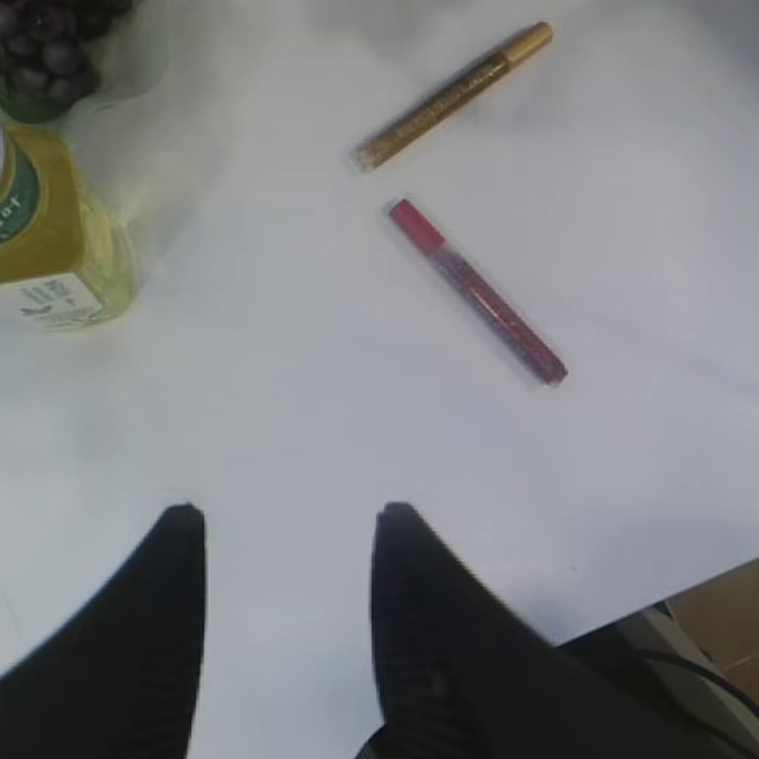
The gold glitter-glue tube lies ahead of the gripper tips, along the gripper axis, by 36.3cm.
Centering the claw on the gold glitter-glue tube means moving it 12.3cm to the right and 7.1cm up.
